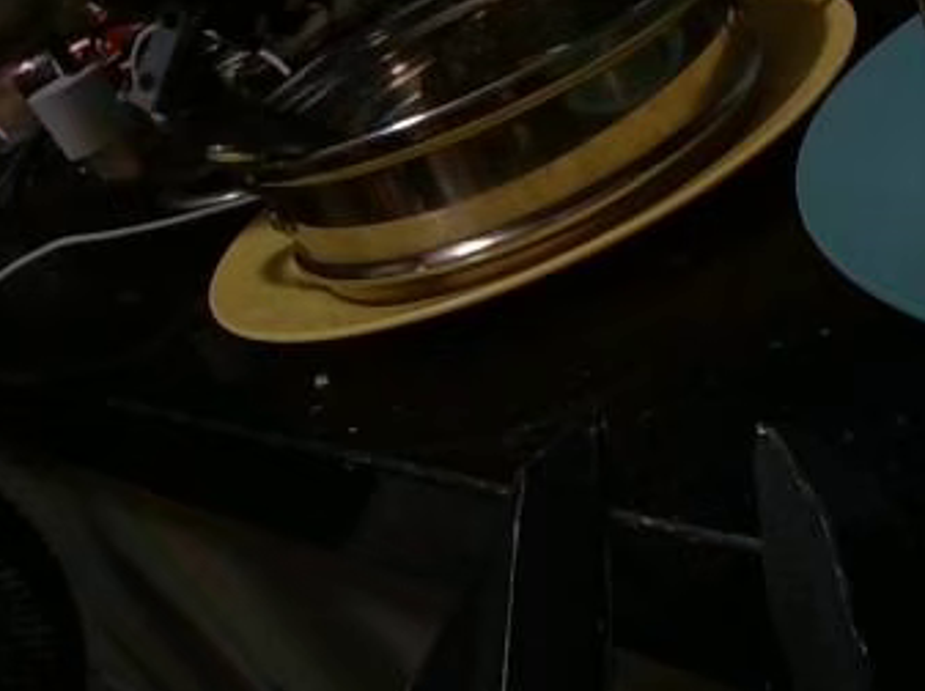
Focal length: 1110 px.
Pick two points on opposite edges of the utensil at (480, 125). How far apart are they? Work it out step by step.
Real size: about 13.7 cm
Opposite edges: (278, 218), (742, 7)
Size in the image = sqrt((742 - 278)^2 + (218 - 7)^2) = 510 px
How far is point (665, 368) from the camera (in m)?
0.23
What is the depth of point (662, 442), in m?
0.21
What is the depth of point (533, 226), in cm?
27.9
